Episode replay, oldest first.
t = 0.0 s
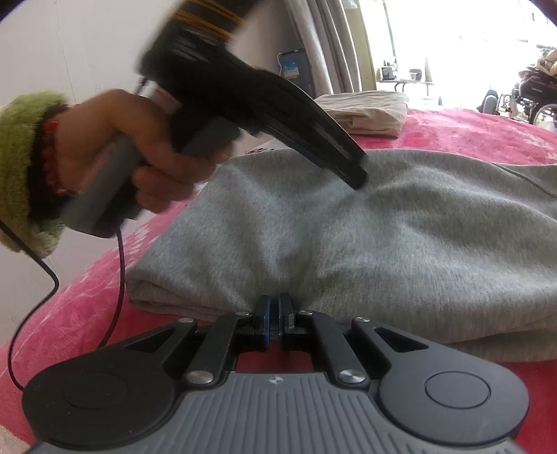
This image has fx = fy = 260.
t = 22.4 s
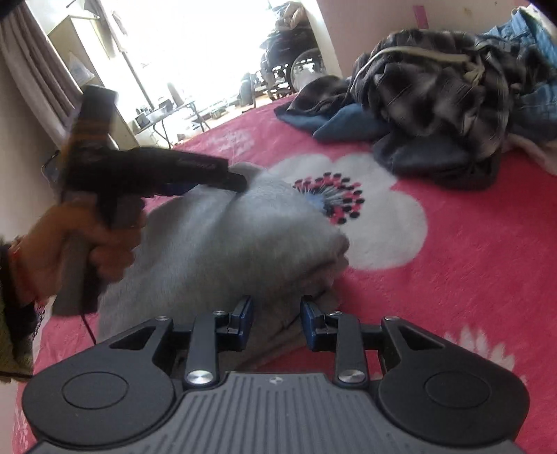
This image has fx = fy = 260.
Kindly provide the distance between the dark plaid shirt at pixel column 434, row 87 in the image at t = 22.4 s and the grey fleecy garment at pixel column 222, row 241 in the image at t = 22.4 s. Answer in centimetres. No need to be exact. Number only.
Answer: 28
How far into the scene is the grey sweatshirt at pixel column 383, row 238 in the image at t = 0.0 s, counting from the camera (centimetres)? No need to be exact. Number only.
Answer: 16
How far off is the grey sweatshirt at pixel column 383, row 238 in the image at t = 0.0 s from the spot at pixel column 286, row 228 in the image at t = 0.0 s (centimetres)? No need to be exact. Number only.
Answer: 8
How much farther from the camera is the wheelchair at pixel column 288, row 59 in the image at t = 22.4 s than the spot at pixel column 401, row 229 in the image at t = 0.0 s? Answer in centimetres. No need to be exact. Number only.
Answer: 146
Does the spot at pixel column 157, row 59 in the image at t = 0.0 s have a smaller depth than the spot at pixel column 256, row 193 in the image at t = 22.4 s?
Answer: yes
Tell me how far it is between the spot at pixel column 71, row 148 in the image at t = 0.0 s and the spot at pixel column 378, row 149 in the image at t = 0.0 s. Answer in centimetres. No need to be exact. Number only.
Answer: 27
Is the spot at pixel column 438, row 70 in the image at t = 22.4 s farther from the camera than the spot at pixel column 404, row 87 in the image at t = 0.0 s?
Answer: no
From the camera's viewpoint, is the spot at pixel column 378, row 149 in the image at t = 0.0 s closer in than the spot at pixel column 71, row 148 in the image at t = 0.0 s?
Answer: no
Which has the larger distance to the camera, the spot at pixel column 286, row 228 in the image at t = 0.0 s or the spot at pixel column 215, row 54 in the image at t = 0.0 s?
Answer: spot at pixel column 286, row 228 in the image at t = 0.0 s
